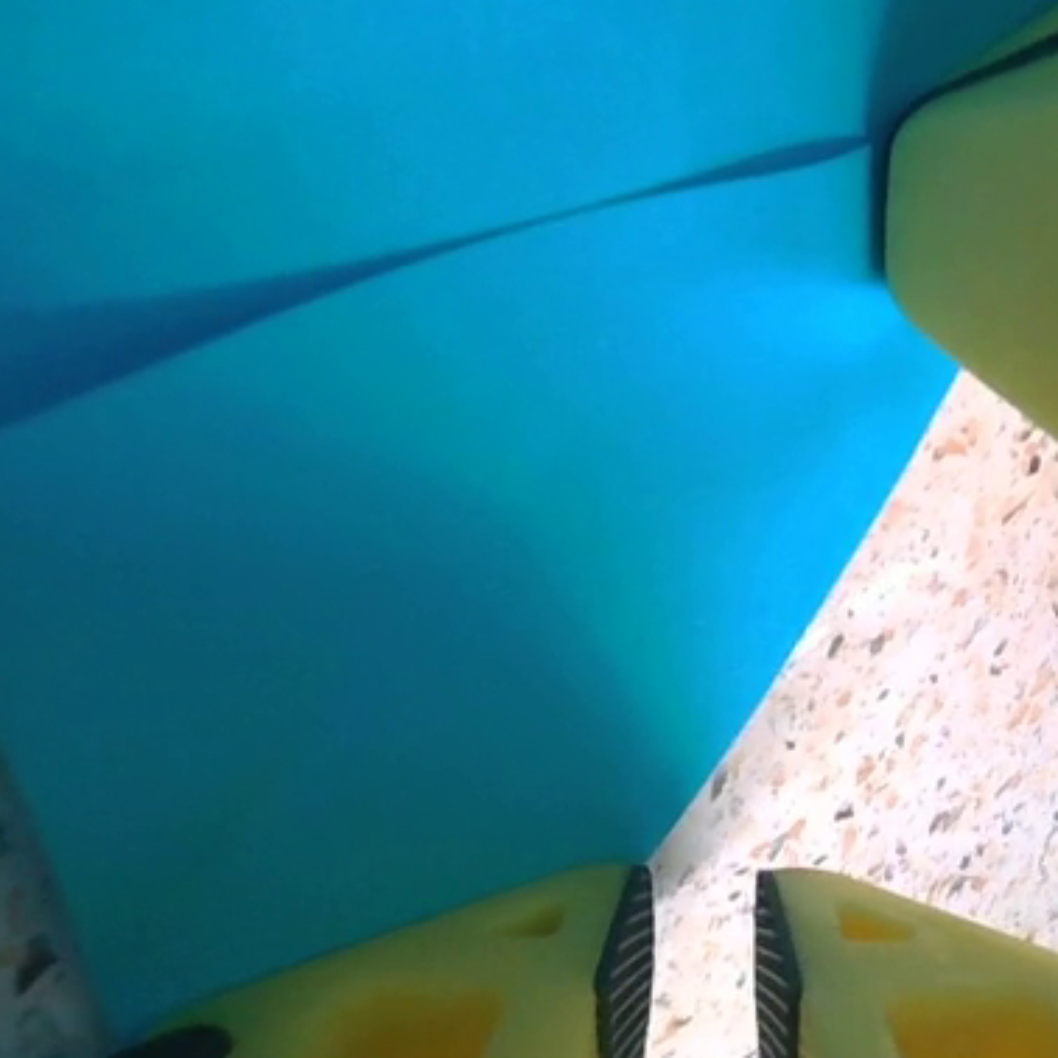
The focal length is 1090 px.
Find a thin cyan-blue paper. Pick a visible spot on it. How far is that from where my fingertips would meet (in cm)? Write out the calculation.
Where the fingertips would meet: at (697, 916), depth ≈ 9.3 cm
Thin cyan-blue paper: at (376, 614), depth ≈ 6.6 cm
Forward = object depth - fingertip depth = 6.6 - 9.3 = -2.7 cm
Right of the fingertips ≈ -2.0 cm
Down from the fingertips ≈ -2.8 cm
Distance = √(forward² + right² + down²) = √((-2.7)² + (-2.0)² + (-2.8)²) = 4.4 cm
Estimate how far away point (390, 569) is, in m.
0.065
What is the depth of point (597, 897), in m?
0.081
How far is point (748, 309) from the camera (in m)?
0.076
